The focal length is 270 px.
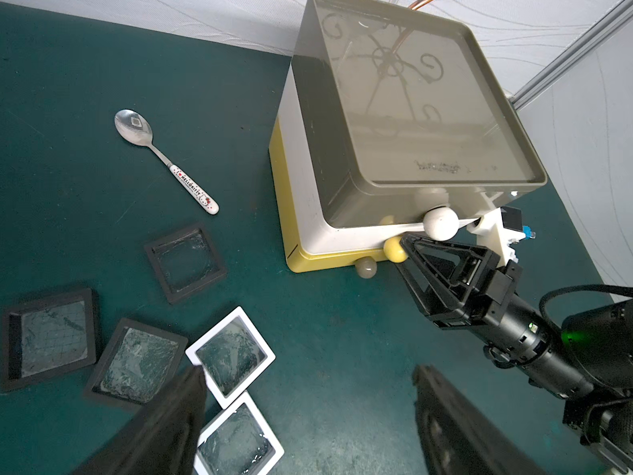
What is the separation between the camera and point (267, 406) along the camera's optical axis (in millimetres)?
301

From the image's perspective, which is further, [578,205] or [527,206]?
[578,205]

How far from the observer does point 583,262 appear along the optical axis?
59.1 centimetres

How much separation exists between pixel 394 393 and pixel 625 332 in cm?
22.9

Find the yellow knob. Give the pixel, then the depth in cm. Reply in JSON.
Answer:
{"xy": [392, 248], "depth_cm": 29.6}

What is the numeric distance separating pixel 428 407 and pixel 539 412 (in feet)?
1.597

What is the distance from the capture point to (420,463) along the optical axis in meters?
0.335

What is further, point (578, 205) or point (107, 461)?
point (578, 205)

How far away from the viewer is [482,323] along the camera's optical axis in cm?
24.6

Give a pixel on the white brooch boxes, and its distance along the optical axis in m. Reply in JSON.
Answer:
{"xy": [232, 357], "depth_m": 0.303}

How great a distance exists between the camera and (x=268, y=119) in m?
0.435

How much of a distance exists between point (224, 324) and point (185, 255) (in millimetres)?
91

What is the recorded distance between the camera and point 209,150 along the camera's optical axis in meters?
0.379

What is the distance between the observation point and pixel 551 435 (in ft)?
1.352

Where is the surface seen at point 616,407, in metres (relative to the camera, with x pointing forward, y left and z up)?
(0.227, -0.242, -0.128)

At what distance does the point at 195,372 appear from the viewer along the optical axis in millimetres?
91

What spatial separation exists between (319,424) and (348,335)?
99 millimetres

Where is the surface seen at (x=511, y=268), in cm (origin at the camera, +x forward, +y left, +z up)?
(25.6, -18.1, -2.6)

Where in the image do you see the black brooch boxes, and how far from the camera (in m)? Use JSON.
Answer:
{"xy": [48, 338], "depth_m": 0.257}

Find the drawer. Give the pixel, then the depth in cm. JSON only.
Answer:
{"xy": [409, 101], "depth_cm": 22.6}

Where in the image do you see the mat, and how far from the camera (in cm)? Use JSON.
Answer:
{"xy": [33, 141], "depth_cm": 30.6}
